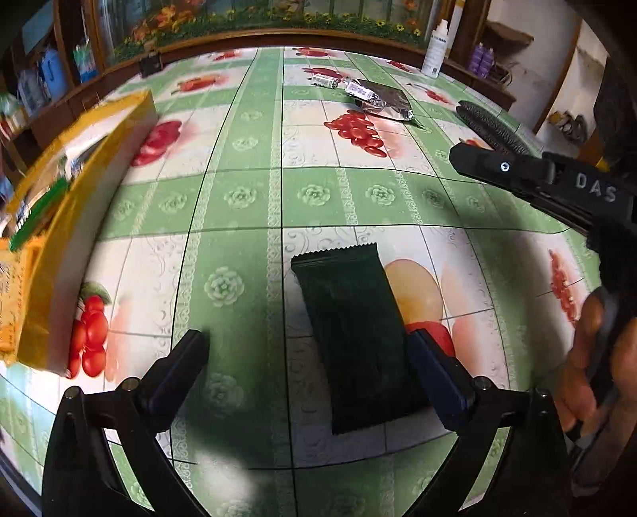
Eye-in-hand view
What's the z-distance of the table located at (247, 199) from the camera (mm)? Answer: 161 mm
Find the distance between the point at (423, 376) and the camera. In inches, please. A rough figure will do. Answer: 4 in
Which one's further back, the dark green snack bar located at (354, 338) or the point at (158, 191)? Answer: The point at (158, 191)
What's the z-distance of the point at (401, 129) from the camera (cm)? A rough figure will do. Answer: 23 cm
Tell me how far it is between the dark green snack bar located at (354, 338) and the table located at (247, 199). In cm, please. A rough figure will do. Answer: 11 cm
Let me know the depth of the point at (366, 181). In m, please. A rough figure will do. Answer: 0.18 m
